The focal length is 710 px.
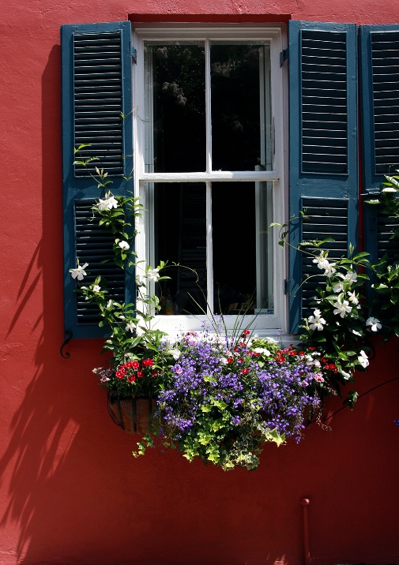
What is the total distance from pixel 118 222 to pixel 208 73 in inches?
42.0

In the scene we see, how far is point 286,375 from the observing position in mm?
3572

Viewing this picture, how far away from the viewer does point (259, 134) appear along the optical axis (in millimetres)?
4185

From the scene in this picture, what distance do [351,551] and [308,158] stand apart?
7.37 feet

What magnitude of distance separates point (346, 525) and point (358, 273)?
1.43 metres

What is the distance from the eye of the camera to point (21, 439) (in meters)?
3.99

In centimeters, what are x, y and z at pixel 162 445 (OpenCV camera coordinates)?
(-21, 90, 392)

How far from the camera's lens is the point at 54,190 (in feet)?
13.1

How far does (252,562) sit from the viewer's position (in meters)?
4.01

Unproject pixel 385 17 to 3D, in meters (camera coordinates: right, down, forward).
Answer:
(1.06, -1.51, 4.01)

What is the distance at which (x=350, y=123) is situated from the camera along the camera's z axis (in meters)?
3.97

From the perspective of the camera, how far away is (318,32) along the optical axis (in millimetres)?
3933

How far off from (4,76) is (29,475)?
7.42ft

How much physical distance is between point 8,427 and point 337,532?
6.43 ft

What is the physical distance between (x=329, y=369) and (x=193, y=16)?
2.11 metres

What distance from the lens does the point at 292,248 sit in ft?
12.9

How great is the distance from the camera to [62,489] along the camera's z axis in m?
3.99

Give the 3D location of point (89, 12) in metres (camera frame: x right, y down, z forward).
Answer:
(-0.62, -1.53, 3.96)
